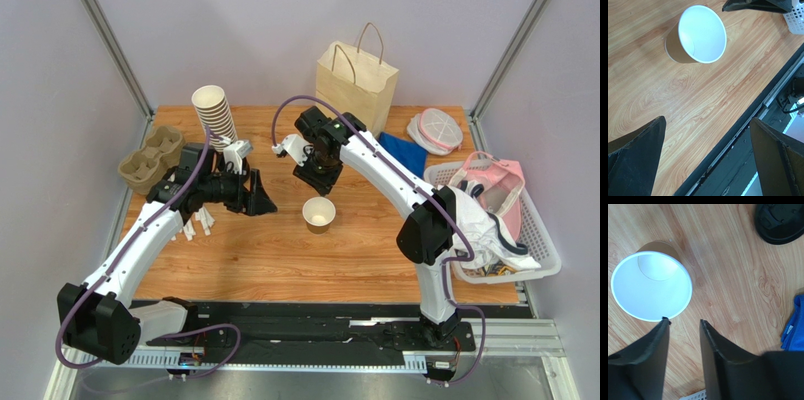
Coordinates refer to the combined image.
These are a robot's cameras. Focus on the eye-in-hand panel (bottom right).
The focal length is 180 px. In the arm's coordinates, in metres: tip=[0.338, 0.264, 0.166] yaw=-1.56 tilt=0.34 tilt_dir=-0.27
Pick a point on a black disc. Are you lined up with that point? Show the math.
Black disc: pixel (785, 220)
Where the gripper would land: (676, 263)
Error right in the picture: about 0.157 m
Error up in the picture: about 0.059 m
Picture right, in the arm's axes = (cos(yaw), sin(yaw)) = (cos(-1.56), sin(-1.56)) = (0.011, -1.000)
Picture up, in the arm's axes = (-sin(yaw), cos(yaw)) = (1.000, 0.011)
Move = error right * picture right + error up * picture up = 0.157 * (0.011, -1.000) + 0.059 * (1.000, 0.011) = (0.061, -0.156) m
New position = tip + move = (0.338, 0.264) + (0.061, -0.156) = (0.399, 0.108) m
Distance to move = sqrt(0.061^2 + (-0.156)^2) = 0.168 m
Lined up (within 0.02 m)? 0.168 >= 0.02, so no
